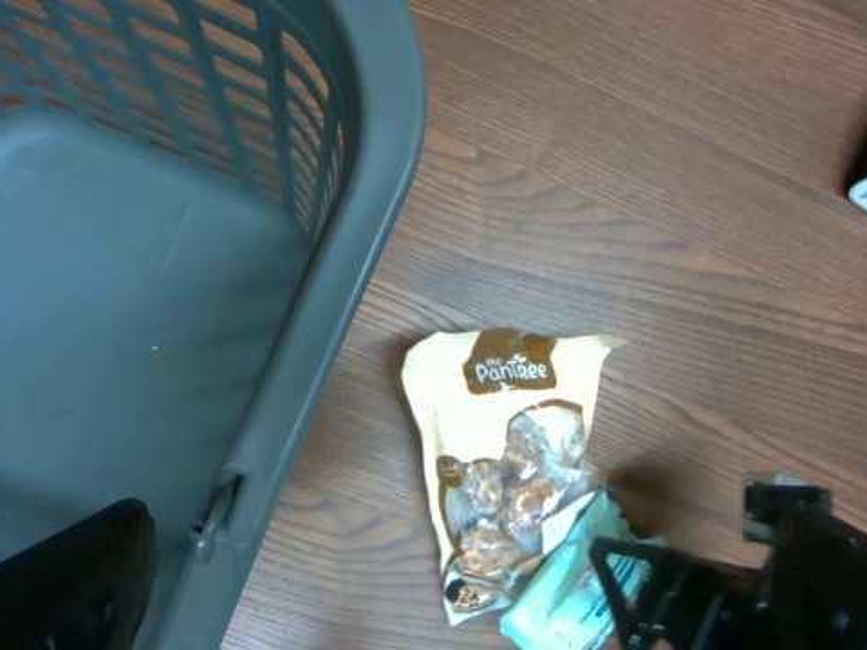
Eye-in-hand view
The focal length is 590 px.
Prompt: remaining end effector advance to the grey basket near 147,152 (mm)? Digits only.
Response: 328

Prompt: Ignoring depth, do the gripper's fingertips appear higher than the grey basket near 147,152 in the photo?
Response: no

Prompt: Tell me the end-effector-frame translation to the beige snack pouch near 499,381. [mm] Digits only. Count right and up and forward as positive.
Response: +29, -138, +273

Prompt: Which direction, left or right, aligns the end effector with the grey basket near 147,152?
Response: left

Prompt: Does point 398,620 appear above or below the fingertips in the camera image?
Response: below

